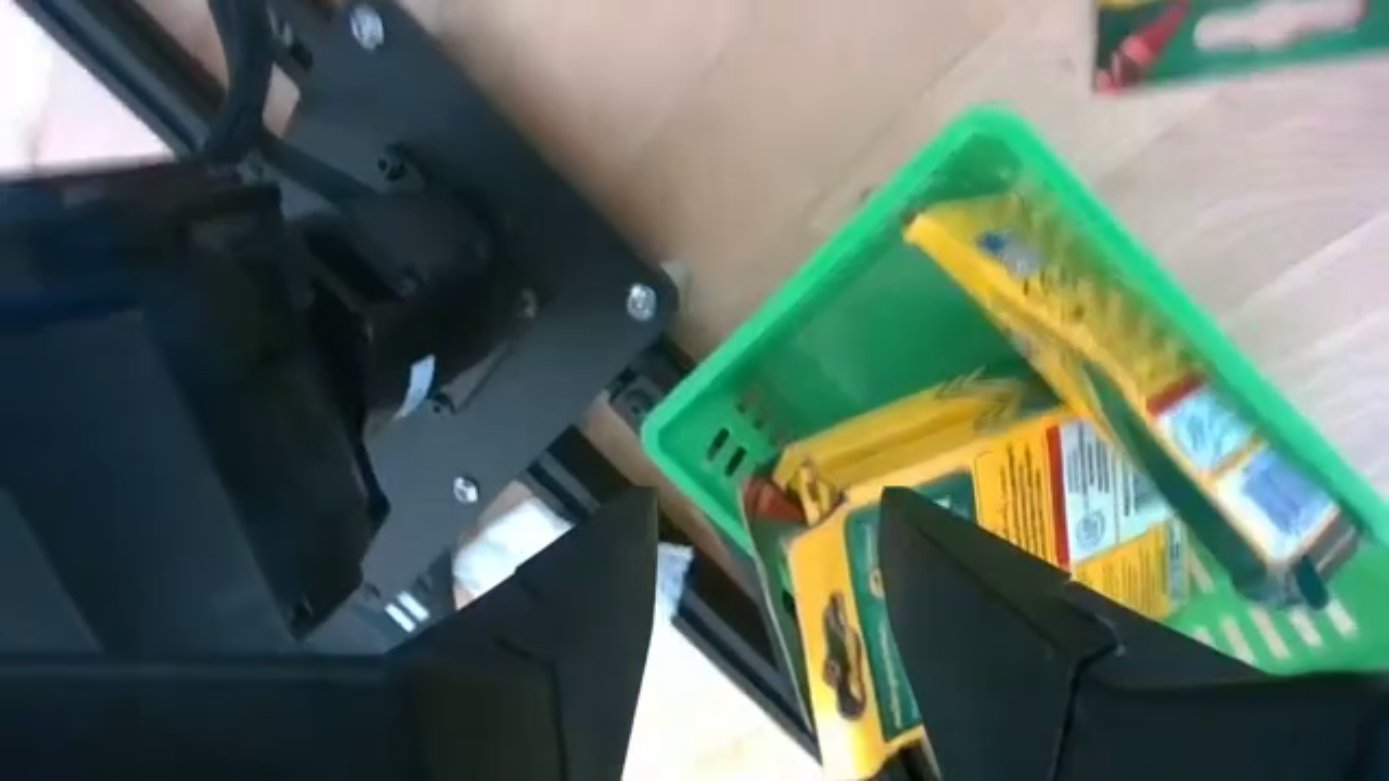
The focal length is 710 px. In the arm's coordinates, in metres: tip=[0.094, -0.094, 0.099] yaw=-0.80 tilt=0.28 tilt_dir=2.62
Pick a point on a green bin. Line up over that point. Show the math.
Green bin: at (871, 346)
Going straight down, the gripper lands at: (838, 309)
Gap right in the picture ≈ 0.011 m
Gap up in the picture ≈ -0.010 m
Picture right, in the arm's axes = (cos(yaw), sin(yaw)) = (cos(-0.80), sin(-0.80)) = (0.697, -0.717)
Picture up, in the arm's axes = (-sin(yaw), cos(yaw)) = (0.717, 0.697)
Move = gap right · picture right + gap up · picture up = 0.011 · (0.697, -0.717) + (-0.010) · (0.717, 0.697) = (0.000, -0.015) m
Goal = tip + move = (0.094, -0.094) + (0.000, -0.015) = (0.094, -0.109) m
Distance to move = √(0.000² + (-0.015)²) = 0.015 m
Already lined up (within 0.02 m)? 0.015 < 0.02, so yes
